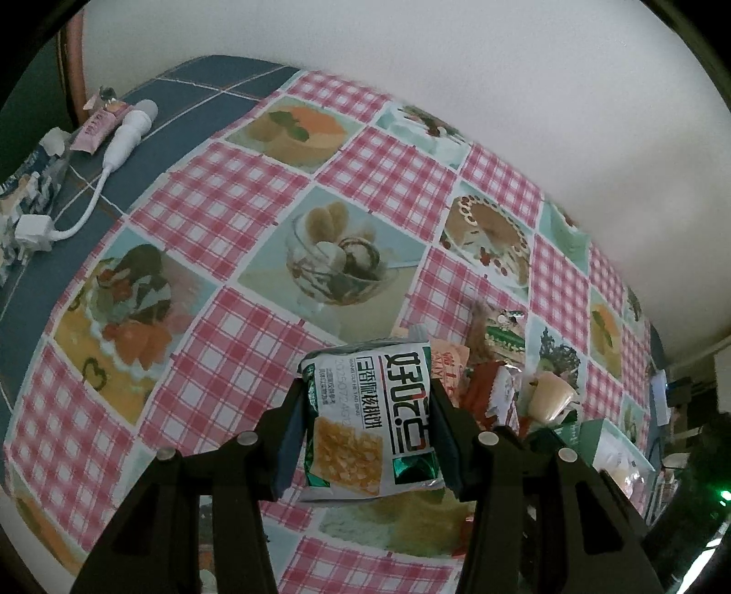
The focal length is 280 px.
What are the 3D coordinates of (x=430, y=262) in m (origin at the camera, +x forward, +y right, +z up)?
(0.236, 0.057, 0.044)

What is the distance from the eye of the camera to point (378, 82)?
1.043 ft

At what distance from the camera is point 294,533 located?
0.132 m

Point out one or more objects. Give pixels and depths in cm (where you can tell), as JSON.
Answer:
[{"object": "pink tube", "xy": [98, 126]}, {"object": "checked tablecloth", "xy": [219, 220], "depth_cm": 19.4}]

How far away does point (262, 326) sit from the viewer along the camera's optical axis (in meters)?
0.176

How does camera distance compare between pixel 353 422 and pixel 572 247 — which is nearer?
pixel 353 422

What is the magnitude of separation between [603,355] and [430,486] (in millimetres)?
355

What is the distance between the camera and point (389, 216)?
242 millimetres

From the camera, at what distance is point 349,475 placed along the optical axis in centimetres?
9.6

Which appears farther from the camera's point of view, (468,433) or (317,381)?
(317,381)

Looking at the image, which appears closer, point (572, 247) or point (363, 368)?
point (363, 368)

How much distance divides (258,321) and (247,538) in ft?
0.485

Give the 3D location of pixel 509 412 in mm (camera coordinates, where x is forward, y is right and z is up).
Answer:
(154, 93, -62)

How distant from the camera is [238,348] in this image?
166 millimetres

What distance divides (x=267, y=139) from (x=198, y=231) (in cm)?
13.4

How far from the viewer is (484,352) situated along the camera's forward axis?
198 millimetres

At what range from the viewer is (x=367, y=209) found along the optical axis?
237mm

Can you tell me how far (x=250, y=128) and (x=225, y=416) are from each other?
0.284 m
